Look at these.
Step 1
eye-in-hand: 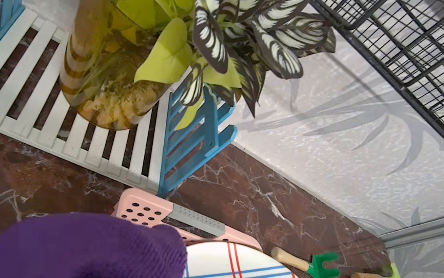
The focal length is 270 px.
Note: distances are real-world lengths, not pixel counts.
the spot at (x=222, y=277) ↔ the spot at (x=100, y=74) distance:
275mm
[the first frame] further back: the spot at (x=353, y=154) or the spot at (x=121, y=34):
the spot at (x=353, y=154)
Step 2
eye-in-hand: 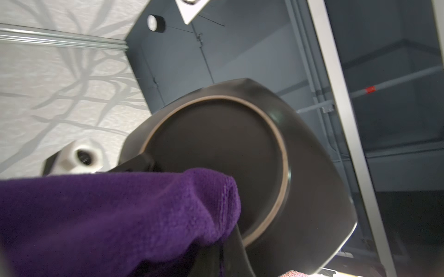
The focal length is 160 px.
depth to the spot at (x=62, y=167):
155mm
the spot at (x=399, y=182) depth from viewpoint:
1513mm
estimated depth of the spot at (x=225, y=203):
76mm
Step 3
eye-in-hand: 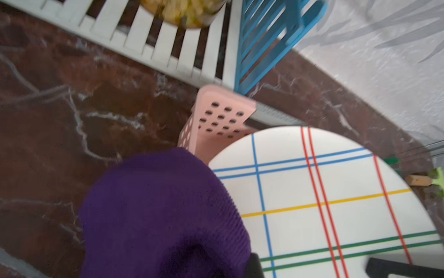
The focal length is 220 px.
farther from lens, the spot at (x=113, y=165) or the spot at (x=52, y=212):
the spot at (x=113, y=165)
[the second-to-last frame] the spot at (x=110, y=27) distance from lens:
589mm
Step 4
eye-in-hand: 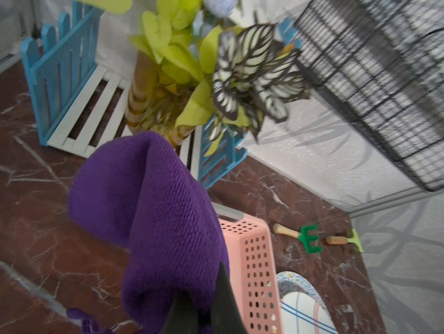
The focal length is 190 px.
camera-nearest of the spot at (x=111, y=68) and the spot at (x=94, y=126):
the spot at (x=94, y=126)
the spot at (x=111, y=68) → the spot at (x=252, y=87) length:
376mm
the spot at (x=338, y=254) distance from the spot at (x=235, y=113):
665mm
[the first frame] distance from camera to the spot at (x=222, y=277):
331mm
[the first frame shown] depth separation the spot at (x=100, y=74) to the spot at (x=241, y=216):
201mm
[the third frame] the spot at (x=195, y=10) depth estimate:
287mm
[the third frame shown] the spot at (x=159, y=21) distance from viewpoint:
293mm
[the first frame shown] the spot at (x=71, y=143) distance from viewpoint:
314mm
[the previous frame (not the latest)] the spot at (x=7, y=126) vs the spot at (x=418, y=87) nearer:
the spot at (x=7, y=126)
